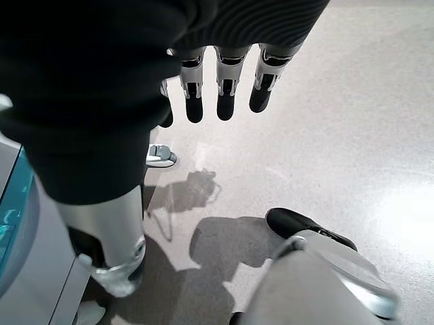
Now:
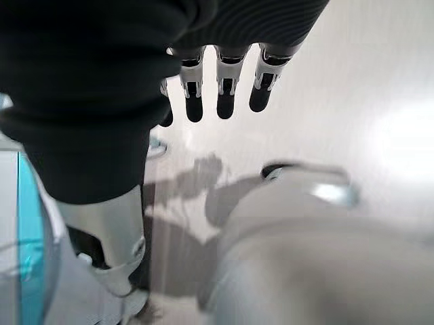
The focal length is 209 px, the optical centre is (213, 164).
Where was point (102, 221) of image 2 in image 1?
on the gripper
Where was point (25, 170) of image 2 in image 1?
hidden
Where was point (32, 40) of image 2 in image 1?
on the gripper
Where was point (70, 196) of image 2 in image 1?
on the gripper
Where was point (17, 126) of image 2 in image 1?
on the gripper
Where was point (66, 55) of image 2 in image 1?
on the gripper
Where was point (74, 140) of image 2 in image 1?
on the gripper
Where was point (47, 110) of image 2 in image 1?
on the gripper
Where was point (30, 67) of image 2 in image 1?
on the gripper
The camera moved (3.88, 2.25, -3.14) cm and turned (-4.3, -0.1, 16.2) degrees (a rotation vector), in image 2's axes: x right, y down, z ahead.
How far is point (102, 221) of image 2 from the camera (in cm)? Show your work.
Same point in image 1: it moves with the camera, so can't triangulate
Estimated depth ≈ 5.5 cm
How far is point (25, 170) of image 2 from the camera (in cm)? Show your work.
Same point in image 1: hidden, so can't triangulate
Estimated depth ≈ 43.7 cm
